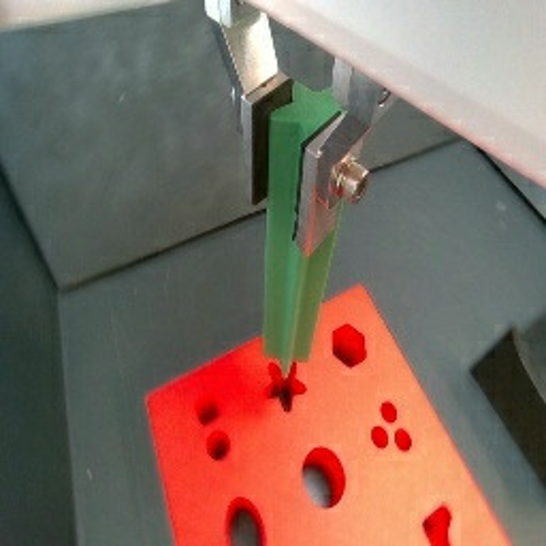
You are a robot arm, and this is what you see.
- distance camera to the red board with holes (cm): 28.1
